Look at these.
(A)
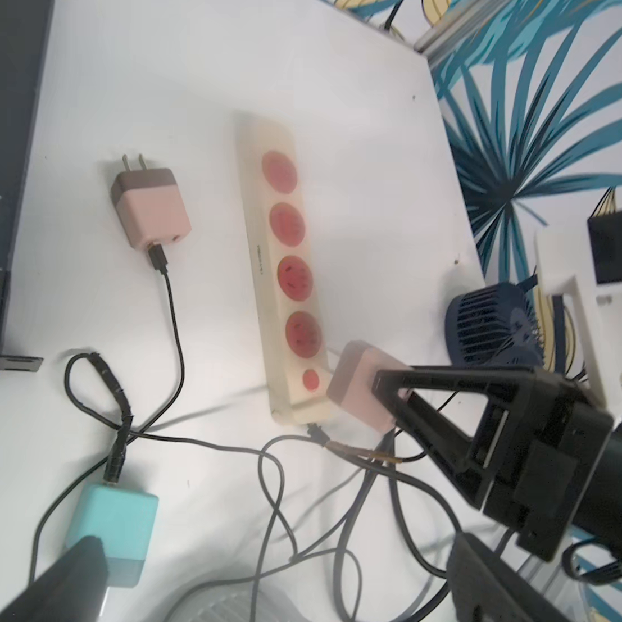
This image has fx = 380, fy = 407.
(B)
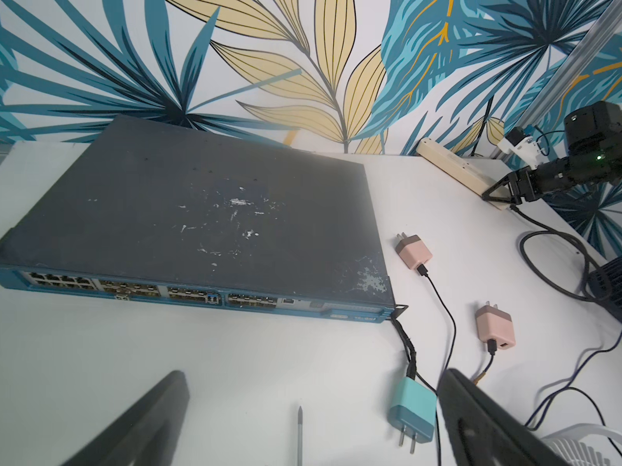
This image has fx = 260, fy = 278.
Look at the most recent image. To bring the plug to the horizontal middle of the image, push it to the left.
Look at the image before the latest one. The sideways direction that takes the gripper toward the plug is left.
